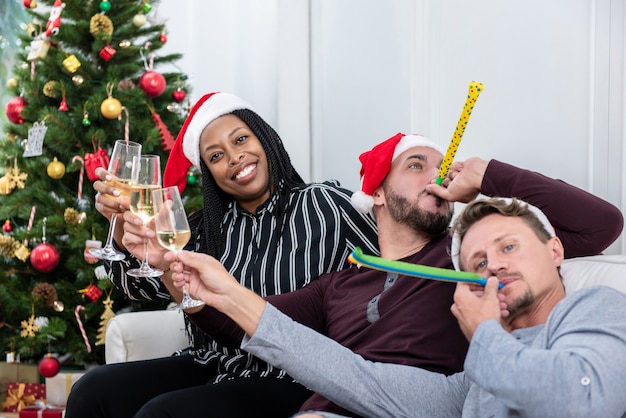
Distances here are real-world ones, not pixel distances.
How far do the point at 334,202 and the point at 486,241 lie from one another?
33.0 inches

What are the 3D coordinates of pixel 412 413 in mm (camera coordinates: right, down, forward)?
(203, 417, 1602)

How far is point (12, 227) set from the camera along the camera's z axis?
3.68 m

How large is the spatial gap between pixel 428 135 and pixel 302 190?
0.63m

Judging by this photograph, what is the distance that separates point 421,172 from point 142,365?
98 centimetres

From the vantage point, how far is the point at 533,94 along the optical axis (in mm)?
2352

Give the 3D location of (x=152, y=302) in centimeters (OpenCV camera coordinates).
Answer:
(-72, 42, 352)

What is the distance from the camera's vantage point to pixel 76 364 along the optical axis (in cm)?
364

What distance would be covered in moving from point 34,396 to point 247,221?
1853mm

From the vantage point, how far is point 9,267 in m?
3.66

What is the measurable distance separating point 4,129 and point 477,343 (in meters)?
3.03

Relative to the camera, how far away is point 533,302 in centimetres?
148

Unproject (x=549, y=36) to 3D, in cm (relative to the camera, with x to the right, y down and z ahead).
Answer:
(69, -50, 229)

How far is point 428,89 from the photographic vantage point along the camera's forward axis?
2822 millimetres

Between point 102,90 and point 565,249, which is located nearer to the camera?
point 565,249

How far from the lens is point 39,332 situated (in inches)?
138

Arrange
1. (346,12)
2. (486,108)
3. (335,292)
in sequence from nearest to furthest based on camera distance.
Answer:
1. (335,292)
2. (486,108)
3. (346,12)

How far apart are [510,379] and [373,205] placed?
96 centimetres

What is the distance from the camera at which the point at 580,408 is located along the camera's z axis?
119 centimetres

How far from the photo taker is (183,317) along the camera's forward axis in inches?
106

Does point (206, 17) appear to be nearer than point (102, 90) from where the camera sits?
No

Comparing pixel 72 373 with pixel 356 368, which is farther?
pixel 72 373

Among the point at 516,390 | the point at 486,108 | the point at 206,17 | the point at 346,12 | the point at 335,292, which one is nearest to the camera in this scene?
the point at 516,390
